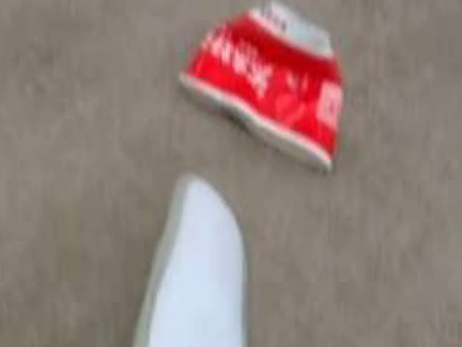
Input: Tell me the distance from the viewpoint to the crushed red can seen at (263,68). No need to be exact.
Output: About 0.62 metres from the camera.
Input: Not the length, the width: how wide is the crushed red can seen at (263,68)? No need to be exact.
Output: Something like 0.14 metres.
